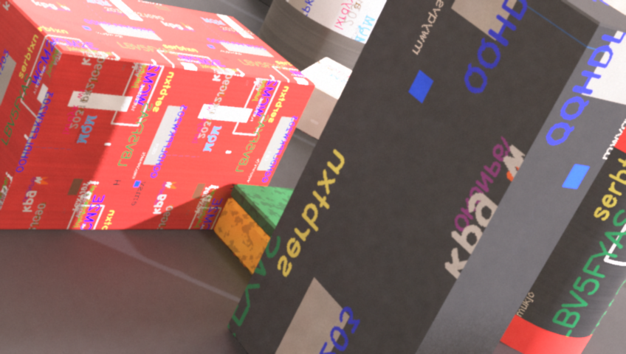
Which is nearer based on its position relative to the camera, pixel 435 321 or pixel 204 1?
pixel 435 321

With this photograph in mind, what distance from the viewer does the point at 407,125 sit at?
15.89 inches

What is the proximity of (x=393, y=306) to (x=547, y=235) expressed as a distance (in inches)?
2.15

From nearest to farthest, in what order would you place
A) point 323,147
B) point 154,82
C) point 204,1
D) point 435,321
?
point 435,321, point 323,147, point 154,82, point 204,1

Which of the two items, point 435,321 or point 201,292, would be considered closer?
point 435,321

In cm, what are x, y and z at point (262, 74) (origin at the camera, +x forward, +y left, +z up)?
(50.2, 2.1, 4.2)

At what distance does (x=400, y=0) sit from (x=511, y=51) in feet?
0.17

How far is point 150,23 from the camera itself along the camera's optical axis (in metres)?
0.50

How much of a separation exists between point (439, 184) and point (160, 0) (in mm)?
454

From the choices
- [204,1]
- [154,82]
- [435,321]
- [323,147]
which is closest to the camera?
[435,321]

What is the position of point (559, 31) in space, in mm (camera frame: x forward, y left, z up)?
(361, -72, 43)

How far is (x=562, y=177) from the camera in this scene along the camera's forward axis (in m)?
0.38

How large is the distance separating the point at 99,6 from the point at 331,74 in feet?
0.83

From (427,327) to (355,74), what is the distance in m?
0.09

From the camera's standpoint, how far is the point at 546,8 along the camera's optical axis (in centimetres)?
36.5

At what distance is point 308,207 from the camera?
1.431 feet

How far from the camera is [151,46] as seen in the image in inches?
18.59

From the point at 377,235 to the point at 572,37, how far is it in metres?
0.10

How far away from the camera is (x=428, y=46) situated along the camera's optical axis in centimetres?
40.0

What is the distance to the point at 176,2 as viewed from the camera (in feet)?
2.68

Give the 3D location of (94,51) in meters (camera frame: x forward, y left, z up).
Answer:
(0.440, 0.078, 0.045)

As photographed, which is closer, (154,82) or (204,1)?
(154,82)

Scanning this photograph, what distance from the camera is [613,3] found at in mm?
3967
